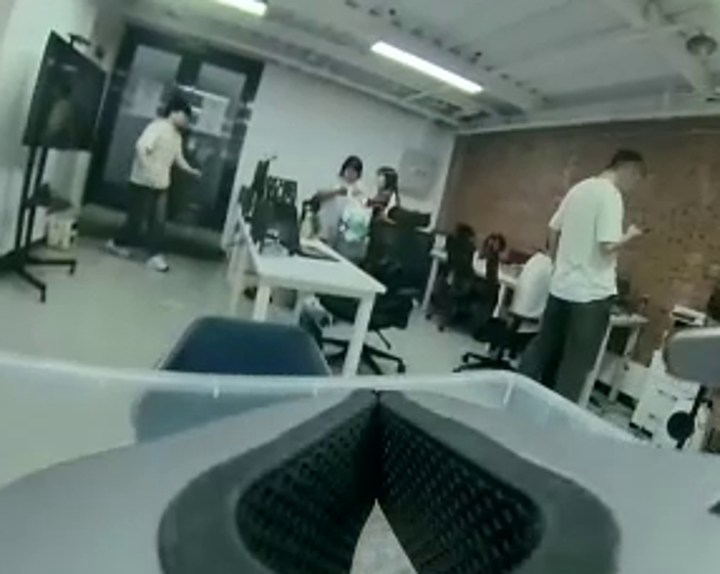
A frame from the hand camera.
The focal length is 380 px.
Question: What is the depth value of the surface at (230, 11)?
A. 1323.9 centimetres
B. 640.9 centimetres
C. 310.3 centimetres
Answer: C. 310.3 centimetres

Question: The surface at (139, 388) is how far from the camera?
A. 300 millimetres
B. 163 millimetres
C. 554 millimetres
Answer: A. 300 millimetres

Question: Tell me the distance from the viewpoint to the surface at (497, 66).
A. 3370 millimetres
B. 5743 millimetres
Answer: A. 3370 millimetres

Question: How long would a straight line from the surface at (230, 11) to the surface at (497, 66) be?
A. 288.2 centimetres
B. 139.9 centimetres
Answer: A. 288.2 centimetres

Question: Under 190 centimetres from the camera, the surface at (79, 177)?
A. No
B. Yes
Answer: A. No

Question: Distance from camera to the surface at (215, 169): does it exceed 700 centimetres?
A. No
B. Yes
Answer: A. No

